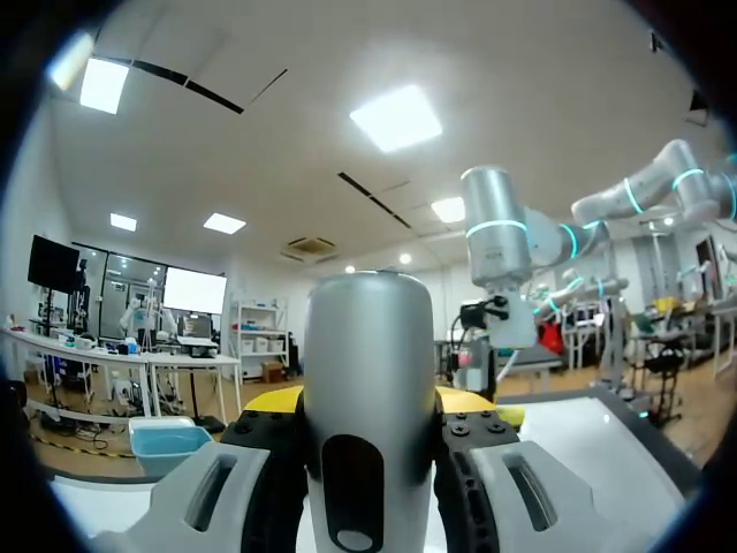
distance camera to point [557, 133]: 1.50 m
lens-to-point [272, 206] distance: 3.00 m
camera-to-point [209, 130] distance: 1.48 m
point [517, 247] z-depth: 0.29 m
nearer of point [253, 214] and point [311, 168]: point [311, 168]
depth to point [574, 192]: 2.36 m
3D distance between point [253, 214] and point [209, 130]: 1.72 m
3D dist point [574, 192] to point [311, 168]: 3.44 m
